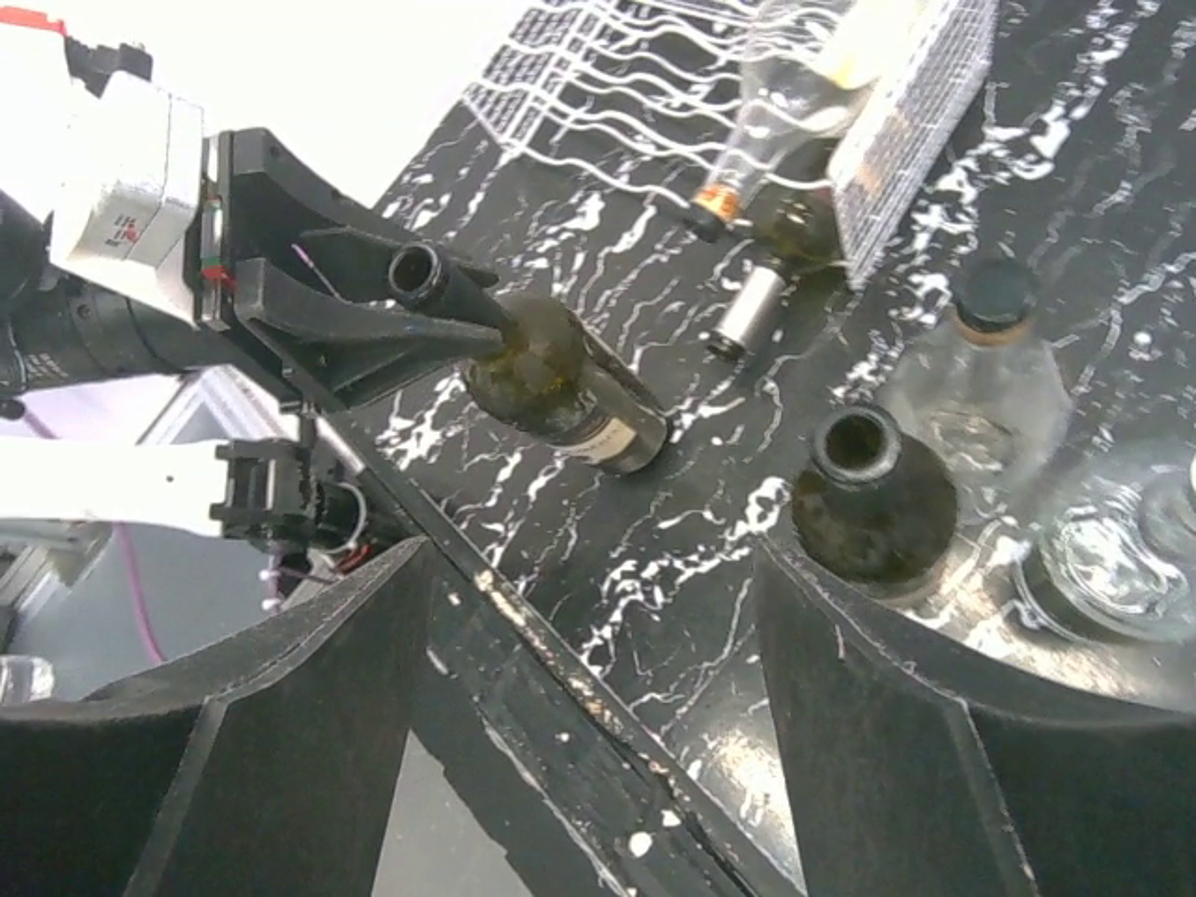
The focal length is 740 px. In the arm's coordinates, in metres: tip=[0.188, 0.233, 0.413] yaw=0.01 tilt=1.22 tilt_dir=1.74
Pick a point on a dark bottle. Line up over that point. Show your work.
Dark bottle: pixel (557, 387)
Spot straight below the gripper: (822, 658)
Gap right in the picture ≈ -0.101 m
Gap up in the picture ≈ 0.130 m
Picture right, in the arm's axes = (cos(yaw), sin(yaw)) = (cos(0.01), sin(0.01)) = (1.000, 0.010)
Picture up, in the arm's axes = (-sin(yaw), cos(yaw)) = (-0.010, 1.000)
Move = gap right * picture right + gap up * picture up = -0.101 * (1.000, 0.010) + 0.130 * (-0.010, 1.000) = (-0.102, 0.129) m
New position = tip + move = (0.188, 0.233) + (-0.102, 0.129) = (0.086, 0.362) m
Distance to move = sqrt((-0.102)^2 + 0.129^2) = 0.164 m
Lined up before the move (within 0.02 m)? 0.164 >= 0.02, so no
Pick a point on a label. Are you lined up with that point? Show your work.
Label: pixel (608, 443)
Spot straight below the gripper: (822, 658)
Gap right in the picture ≈ -0.113 m
Gap up in the picture ≈ 0.133 m
Picture right, in the arm's axes = (cos(yaw), sin(yaw)) = (cos(0.01), sin(0.01)) = (1.000, 0.010)
Picture up, in the arm's axes = (-sin(yaw), cos(yaw)) = (-0.010, 1.000)
Move = gap right * picture right + gap up * picture up = -0.113 * (1.000, 0.010) + 0.133 * (-0.010, 1.000) = (-0.114, 0.132) m
New position = tip + move = (0.188, 0.233) + (-0.114, 0.132) = (0.074, 0.365) m
Distance to move = sqrt((-0.114)^2 + 0.132^2) = 0.174 m
Lined up (within 0.02 m)? 0.174 >= 0.02, so no
